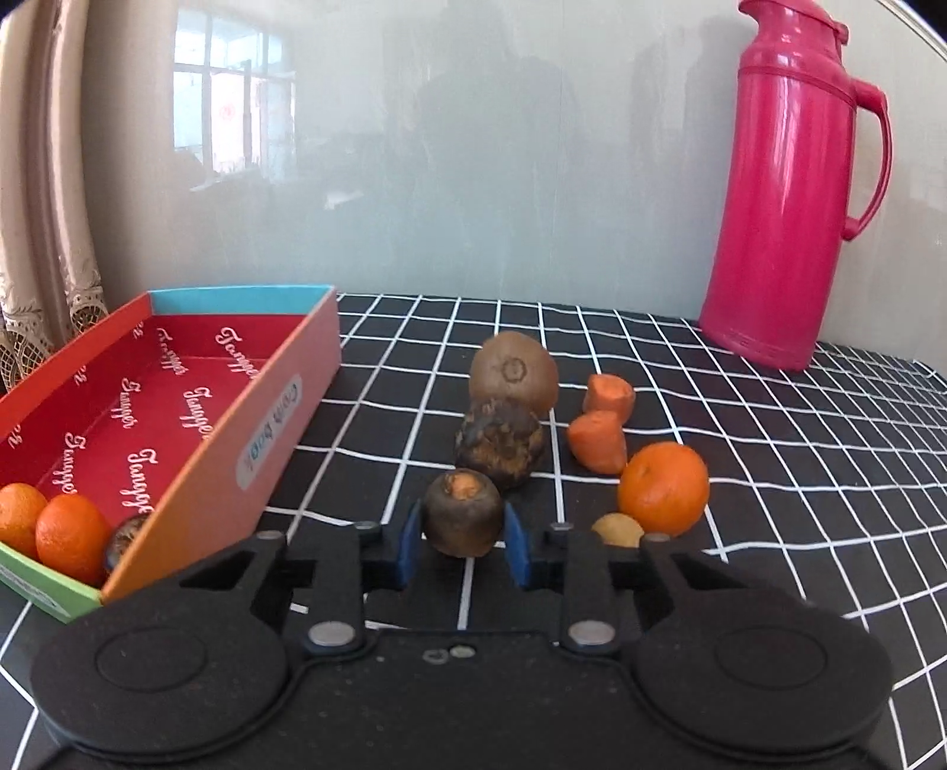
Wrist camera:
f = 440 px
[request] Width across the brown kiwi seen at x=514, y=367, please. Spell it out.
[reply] Forty-six millimetres.
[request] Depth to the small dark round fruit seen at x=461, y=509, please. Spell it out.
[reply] One hundred twenty-nine millimetres.
